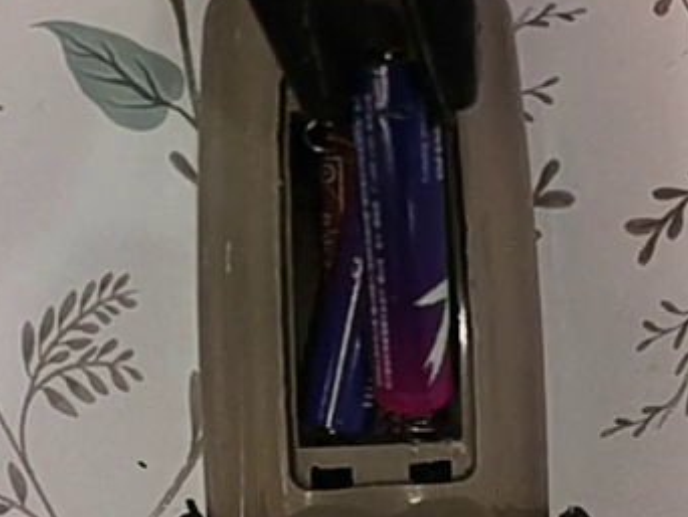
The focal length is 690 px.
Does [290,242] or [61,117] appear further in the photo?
[61,117]

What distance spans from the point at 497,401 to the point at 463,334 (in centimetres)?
1.0

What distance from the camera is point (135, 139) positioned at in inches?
4.46

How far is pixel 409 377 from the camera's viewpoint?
8.0 centimetres

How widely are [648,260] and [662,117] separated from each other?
2.7cm

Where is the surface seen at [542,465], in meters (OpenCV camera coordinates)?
(0.027, 0.029, 0.088)

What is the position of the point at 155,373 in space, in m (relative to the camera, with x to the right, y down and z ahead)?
(-0.030, 0.019, 0.107)

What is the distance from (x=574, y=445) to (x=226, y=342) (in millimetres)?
60

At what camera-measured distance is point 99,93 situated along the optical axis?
0.376ft

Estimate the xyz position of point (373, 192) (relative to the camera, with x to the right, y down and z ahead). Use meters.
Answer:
(0.003, -0.007, 0.077)

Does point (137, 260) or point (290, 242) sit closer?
point (290, 242)

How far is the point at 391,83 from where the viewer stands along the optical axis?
0.244ft

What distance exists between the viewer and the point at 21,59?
11.5 centimetres

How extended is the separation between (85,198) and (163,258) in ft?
0.059

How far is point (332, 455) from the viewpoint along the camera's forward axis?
8.4 cm

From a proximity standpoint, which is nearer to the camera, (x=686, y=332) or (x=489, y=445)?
(x=489, y=445)

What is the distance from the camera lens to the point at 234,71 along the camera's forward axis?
0.307 ft

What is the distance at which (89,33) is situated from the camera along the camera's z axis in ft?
0.382

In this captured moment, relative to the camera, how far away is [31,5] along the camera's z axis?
0.117 metres

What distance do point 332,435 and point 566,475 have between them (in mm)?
45
